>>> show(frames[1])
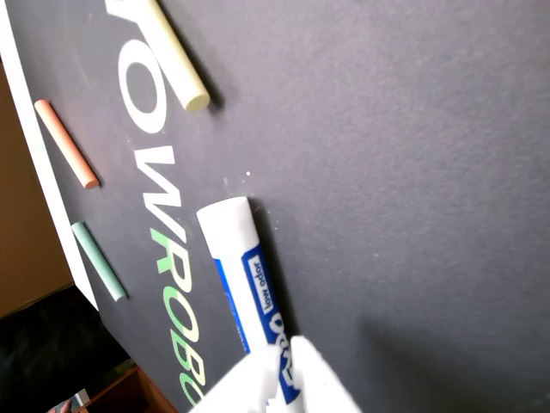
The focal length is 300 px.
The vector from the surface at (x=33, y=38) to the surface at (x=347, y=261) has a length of 25.4 cm.
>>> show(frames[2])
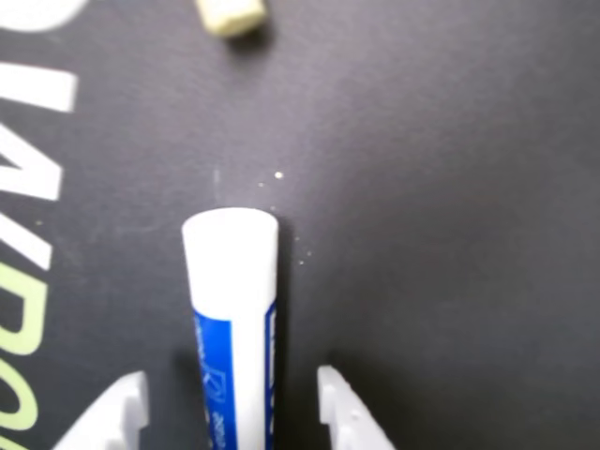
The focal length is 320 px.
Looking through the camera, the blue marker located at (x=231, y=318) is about 6.4 cm away.
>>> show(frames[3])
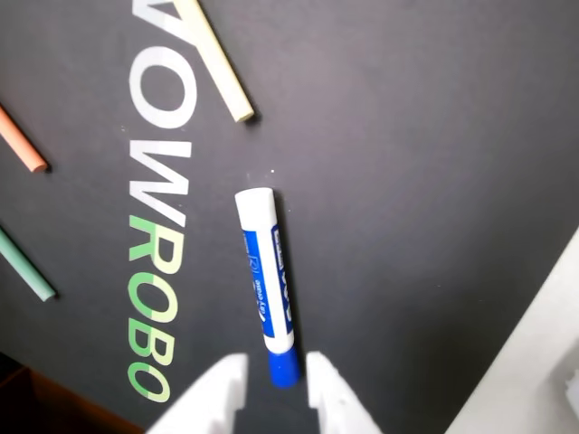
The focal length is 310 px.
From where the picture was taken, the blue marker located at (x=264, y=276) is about 15.7 cm away.
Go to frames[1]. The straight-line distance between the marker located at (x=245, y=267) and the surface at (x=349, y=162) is 4.9 cm.
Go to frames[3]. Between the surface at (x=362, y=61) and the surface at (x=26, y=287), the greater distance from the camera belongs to the surface at (x=26, y=287).
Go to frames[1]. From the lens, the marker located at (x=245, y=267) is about 10.1 cm away.
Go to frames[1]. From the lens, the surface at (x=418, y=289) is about 7.7 cm away.
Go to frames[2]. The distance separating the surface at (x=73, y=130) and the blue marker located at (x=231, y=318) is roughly 5.2 cm.
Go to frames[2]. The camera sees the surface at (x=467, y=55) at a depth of 5.9 cm.
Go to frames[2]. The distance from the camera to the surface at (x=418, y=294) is 7.8 cm.
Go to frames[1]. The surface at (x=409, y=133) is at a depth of 6.6 cm.
